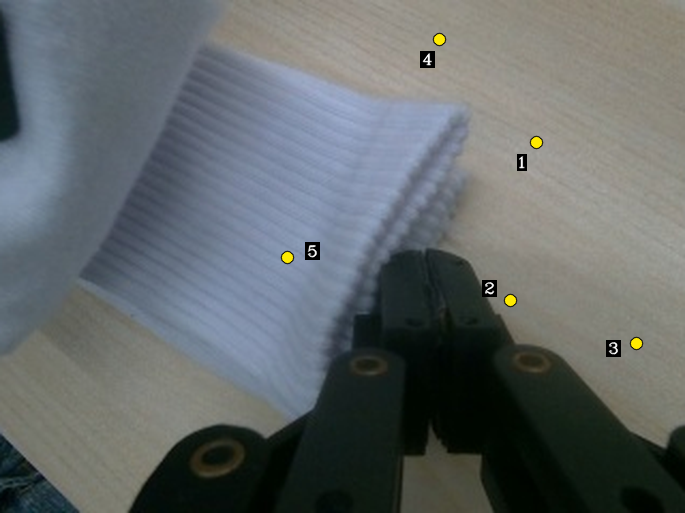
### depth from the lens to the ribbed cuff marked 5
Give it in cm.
10.0 centimeters

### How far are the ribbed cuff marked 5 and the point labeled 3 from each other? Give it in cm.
7.9 centimeters

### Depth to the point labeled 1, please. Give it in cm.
10.6 centimeters

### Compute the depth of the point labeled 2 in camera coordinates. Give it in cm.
10.6 centimeters

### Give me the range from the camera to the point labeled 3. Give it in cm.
9.8 centimeters

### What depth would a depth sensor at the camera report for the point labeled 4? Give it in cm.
11.3 centimeters

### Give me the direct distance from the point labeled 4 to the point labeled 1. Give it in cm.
3.5 centimeters

